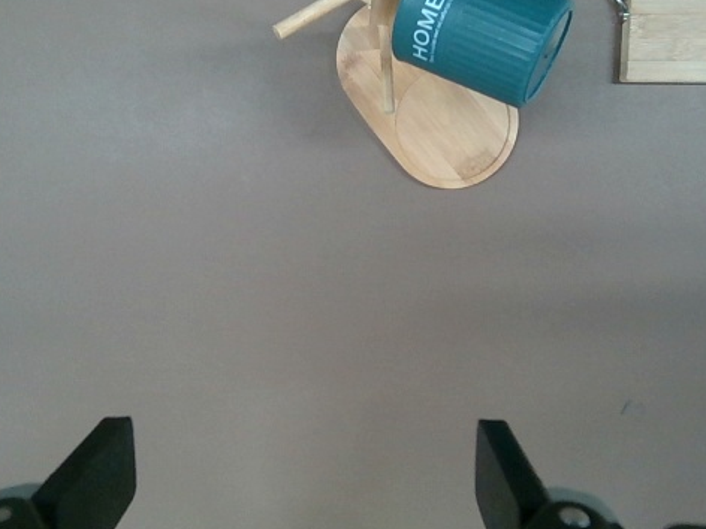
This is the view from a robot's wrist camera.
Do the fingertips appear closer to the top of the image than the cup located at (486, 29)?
no
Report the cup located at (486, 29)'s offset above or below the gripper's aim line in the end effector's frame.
7 inches up
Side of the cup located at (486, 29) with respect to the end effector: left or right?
right
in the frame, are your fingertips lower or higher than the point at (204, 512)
higher
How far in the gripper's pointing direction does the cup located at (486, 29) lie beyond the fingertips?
8 inches
